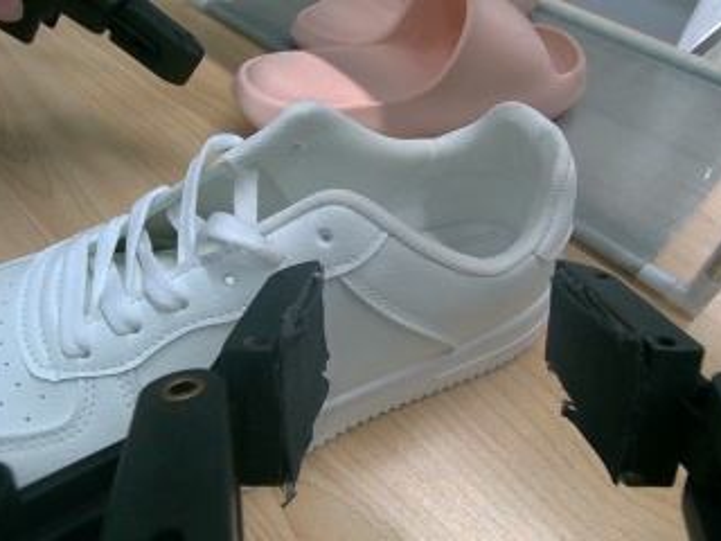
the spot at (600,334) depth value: 7.9 cm
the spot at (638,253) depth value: 26.1 cm
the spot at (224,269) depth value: 14.9 cm
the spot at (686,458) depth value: 6.9 cm
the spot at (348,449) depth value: 19.9 cm
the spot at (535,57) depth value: 31.9 cm
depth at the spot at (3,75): 37.7 cm
